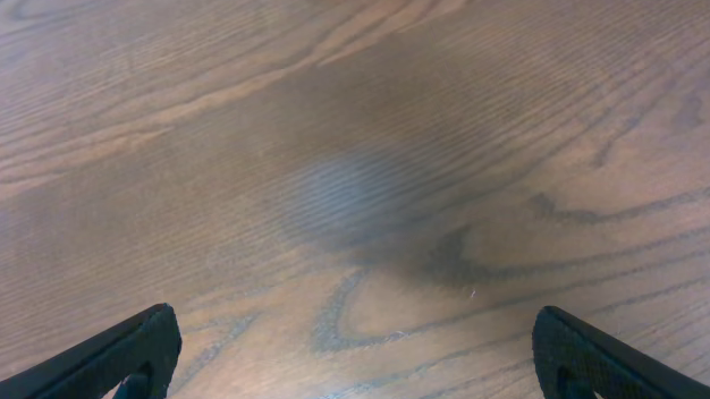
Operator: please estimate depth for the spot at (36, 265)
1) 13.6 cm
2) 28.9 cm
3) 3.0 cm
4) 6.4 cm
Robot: 2
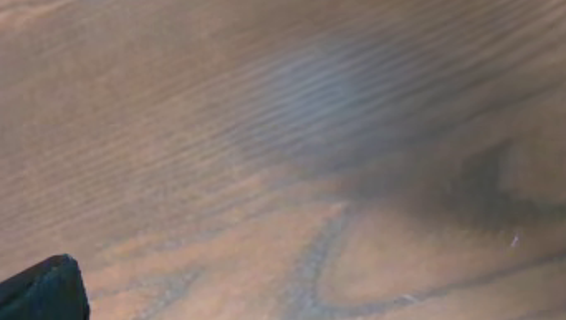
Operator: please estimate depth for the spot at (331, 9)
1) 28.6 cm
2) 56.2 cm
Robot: 1
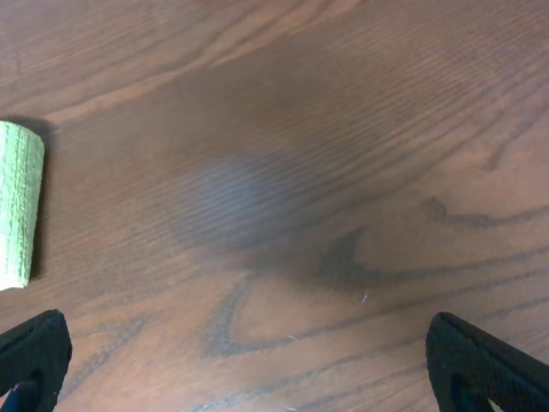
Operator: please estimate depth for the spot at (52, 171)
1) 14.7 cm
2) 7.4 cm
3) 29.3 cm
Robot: 3
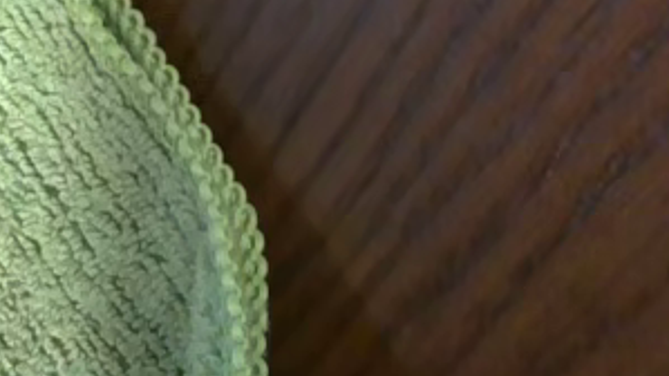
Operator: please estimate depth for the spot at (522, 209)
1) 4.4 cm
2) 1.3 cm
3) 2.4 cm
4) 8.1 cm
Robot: 4
